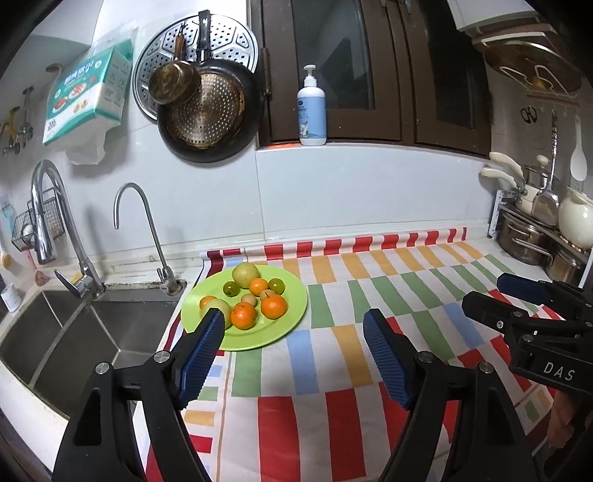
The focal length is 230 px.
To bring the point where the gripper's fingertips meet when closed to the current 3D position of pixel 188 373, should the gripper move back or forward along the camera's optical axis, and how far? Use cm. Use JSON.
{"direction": "back", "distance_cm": 6.3}

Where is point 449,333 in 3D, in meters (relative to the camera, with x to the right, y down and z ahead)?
(0.245, 0.128, 0.283)

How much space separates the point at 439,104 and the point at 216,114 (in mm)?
593

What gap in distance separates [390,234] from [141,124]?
65.1 centimetres

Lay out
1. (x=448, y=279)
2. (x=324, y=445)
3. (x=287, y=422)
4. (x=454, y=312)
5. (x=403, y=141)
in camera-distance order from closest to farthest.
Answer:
(x=324, y=445)
(x=287, y=422)
(x=454, y=312)
(x=448, y=279)
(x=403, y=141)

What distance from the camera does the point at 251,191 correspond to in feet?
1.560

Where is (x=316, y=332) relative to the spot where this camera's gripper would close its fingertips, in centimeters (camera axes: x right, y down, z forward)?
(3.3, 8.6, 19.4)

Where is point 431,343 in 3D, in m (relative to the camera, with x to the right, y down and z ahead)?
(0.205, 0.136, 0.275)

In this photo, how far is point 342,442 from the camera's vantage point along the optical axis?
173 mm

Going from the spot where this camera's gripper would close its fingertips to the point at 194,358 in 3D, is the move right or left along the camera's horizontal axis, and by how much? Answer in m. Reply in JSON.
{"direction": "left", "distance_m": 0.038}

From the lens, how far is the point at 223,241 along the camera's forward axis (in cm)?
52.3

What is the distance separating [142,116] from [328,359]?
0.601 metres

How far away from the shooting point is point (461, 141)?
498mm

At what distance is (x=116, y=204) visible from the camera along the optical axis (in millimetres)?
266

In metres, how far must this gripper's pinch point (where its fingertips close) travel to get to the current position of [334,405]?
0.173

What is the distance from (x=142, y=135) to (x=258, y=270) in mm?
412

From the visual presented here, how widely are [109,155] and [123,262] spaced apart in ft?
0.973

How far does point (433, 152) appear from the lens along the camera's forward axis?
0.458m

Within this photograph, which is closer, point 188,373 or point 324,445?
point 188,373

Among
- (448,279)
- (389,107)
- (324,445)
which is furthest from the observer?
(389,107)

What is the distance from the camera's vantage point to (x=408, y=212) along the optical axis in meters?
0.525

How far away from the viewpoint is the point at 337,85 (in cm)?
44.1

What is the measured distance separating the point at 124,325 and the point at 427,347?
56.1cm

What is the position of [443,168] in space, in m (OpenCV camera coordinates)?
(0.392, -0.220, 0.474)

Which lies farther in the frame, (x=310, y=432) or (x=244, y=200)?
(x=244, y=200)

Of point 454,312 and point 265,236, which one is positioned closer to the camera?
point 454,312

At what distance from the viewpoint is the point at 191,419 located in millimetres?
197
